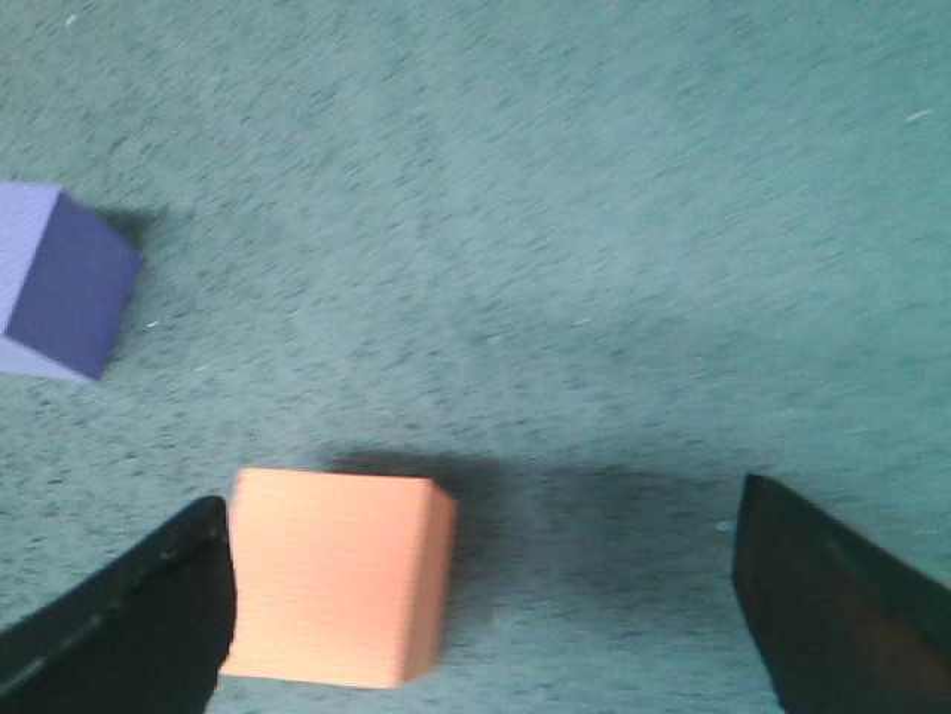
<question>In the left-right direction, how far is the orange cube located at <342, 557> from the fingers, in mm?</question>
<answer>Left: 42 mm.</answer>
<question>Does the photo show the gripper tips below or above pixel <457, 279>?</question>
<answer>Below.</answer>
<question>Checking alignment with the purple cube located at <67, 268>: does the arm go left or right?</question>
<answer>Left.</answer>
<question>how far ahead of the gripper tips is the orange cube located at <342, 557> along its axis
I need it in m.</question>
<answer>0.084 m.</answer>
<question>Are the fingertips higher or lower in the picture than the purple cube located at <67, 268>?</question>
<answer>Lower.</answer>
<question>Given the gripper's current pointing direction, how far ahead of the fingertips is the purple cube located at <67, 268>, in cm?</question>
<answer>17.4 cm.</answer>
